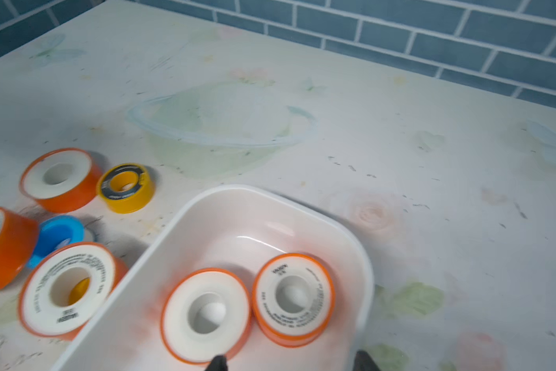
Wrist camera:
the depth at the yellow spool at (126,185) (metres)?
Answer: 0.320 metres
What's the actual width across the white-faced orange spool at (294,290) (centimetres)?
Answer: 7.0 centimetres
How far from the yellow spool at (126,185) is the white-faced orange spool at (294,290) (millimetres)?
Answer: 235 millimetres
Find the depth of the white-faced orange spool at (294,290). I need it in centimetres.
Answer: 24.3 centimetres
